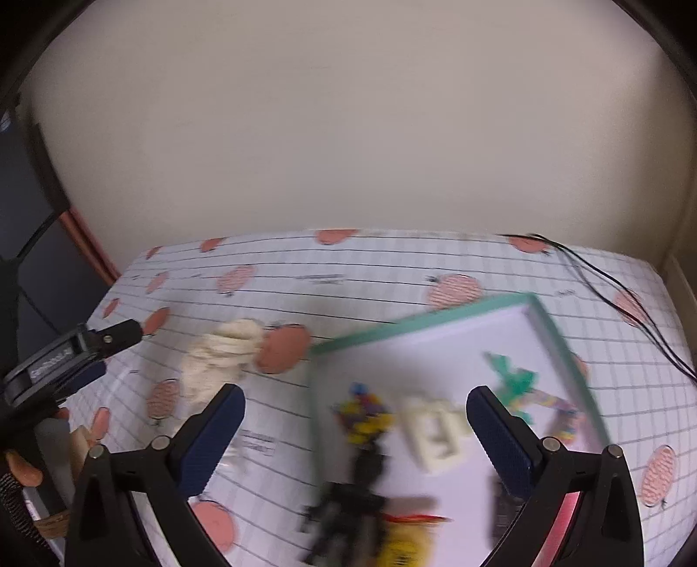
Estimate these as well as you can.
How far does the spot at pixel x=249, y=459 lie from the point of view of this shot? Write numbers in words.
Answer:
nineteen centimetres
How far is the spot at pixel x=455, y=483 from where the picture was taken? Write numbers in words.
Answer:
fifteen centimetres
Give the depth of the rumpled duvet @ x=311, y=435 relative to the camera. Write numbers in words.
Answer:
rumpled duvet not visible
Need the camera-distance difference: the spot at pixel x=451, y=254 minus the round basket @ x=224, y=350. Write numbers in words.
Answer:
no round basket visible
